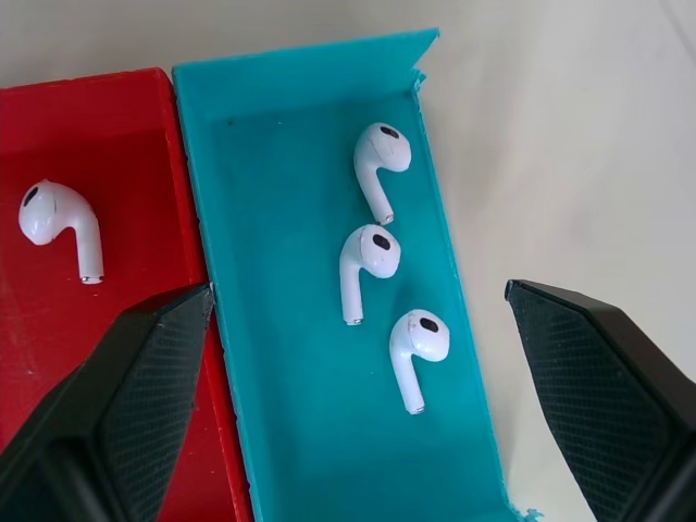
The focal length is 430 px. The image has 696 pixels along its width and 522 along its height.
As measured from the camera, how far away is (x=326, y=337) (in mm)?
207

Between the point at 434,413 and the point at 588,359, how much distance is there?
0.476 feet

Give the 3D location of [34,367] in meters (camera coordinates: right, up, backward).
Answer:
(-0.144, -0.049, -0.198)

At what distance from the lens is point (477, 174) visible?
22.1cm

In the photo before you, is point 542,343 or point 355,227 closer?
point 542,343

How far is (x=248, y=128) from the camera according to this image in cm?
21.1

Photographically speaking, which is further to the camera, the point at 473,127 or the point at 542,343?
the point at 473,127

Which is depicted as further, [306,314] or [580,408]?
[306,314]

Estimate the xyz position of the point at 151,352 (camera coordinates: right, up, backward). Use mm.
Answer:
(-31, -15, -69)

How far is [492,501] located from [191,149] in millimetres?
207

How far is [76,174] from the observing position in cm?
19.2

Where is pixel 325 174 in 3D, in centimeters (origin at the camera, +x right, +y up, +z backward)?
(-0.8, 4.2, -21.0)

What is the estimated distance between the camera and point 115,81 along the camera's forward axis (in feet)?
0.548

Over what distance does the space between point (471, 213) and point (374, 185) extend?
5.4cm

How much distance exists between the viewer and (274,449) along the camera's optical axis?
19.0 cm

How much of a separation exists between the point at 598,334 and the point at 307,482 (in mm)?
161

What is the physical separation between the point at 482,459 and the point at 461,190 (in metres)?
0.132

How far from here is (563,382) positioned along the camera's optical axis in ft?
0.260

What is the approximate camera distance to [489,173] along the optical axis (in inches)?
8.72

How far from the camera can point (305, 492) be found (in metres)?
0.190

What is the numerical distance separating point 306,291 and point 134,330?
13.8 cm
